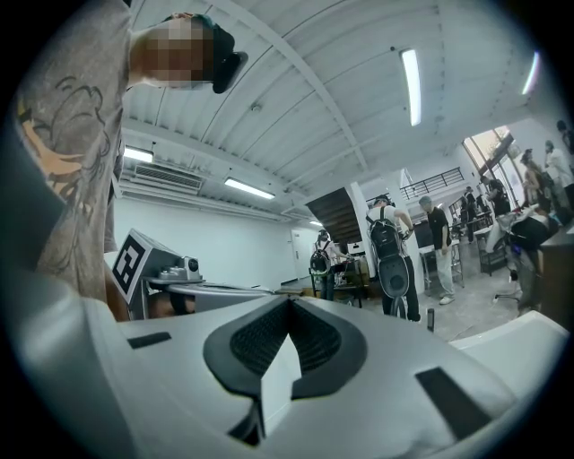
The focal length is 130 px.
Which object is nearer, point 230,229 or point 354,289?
point 354,289

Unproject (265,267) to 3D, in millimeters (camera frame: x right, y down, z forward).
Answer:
(-676, 1240, 4027)

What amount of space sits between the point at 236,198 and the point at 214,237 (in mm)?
1137

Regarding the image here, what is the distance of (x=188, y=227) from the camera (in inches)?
105.47

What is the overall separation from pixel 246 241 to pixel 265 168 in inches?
83.38

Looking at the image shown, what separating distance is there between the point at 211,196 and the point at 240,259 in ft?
5.963

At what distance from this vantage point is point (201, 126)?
1.426m

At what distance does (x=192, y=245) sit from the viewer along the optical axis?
104.96 inches

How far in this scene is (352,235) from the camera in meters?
3.721

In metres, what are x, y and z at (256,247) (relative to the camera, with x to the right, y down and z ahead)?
(-0.948, 0.613, 3.934)

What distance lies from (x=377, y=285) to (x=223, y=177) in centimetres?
385.0

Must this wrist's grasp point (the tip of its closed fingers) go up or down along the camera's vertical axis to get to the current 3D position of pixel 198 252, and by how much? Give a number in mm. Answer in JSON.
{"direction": "down", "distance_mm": 520}

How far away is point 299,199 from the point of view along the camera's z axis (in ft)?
12.622

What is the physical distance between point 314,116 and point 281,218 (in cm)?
316.6

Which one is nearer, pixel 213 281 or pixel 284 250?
pixel 213 281

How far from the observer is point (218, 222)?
3.225 metres

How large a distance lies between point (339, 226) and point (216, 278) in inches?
145.03

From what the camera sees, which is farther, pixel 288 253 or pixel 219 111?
pixel 288 253

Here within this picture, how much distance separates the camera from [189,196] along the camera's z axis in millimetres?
2426

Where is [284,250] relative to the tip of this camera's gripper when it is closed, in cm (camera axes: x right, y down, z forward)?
(-10.6, 77.8, 465.9)

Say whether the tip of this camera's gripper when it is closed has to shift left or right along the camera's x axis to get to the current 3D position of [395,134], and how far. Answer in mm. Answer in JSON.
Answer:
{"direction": "right", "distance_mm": 1988}

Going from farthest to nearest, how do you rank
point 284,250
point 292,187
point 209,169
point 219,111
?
point 284,250 > point 292,187 > point 209,169 > point 219,111

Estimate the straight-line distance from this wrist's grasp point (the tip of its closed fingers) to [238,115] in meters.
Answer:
2.127

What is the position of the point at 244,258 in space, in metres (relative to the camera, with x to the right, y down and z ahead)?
(-1.199, 0.865, 3.576)

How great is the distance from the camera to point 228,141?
5.869 ft

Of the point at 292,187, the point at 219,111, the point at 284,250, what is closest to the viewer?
the point at 219,111

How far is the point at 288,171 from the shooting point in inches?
107.30
